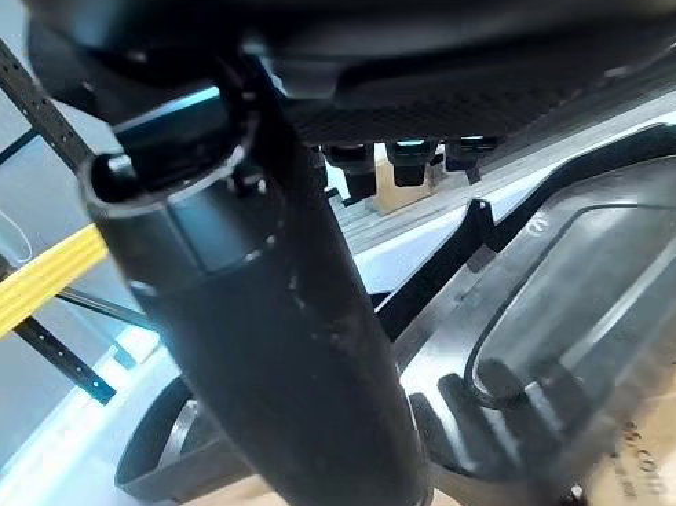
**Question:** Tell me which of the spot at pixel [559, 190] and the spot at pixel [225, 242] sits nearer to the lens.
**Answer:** the spot at pixel [225, 242]

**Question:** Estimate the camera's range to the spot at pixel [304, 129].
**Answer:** around 0.069m

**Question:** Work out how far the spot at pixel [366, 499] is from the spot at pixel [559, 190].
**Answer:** around 0.286m

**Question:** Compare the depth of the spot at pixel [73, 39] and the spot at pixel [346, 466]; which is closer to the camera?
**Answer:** the spot at pixel [73, 39]

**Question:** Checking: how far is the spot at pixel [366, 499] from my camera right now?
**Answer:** around 0.078m

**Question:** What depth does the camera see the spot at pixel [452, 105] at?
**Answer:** around 0.062m

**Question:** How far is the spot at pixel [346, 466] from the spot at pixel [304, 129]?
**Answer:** around 0.059m

